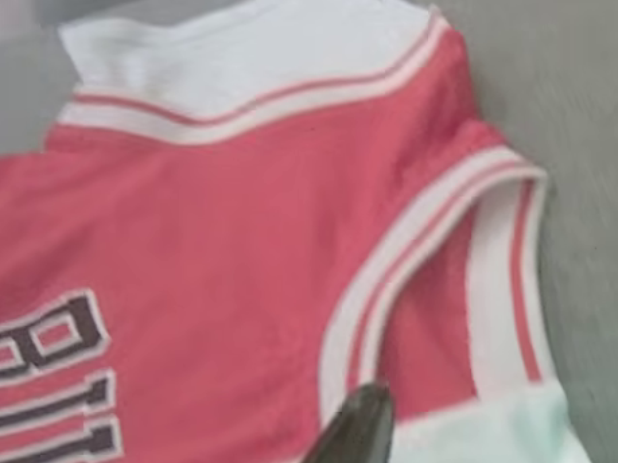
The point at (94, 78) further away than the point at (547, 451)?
yep

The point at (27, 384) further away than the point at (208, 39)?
nope

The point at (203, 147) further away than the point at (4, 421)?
yep

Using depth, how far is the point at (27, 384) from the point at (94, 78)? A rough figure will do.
5 inches

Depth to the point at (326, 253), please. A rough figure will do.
9 inches

